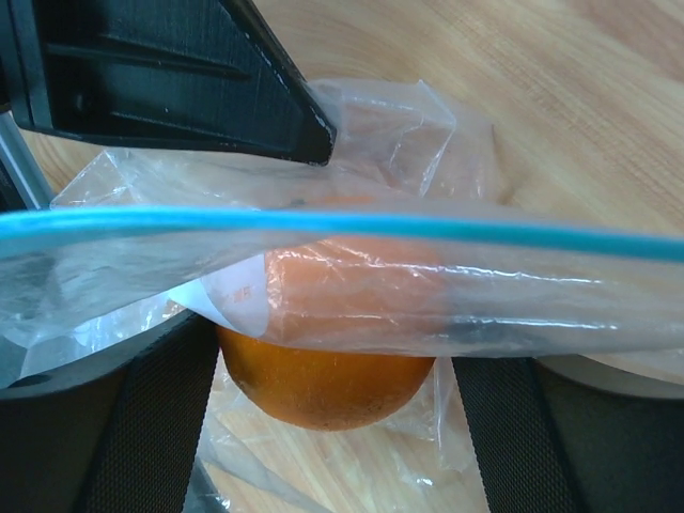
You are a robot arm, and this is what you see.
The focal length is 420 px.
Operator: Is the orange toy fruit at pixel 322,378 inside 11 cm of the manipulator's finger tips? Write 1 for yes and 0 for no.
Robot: 1
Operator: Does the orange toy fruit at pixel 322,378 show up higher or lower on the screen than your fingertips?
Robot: lower
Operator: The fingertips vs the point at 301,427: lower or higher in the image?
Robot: higher
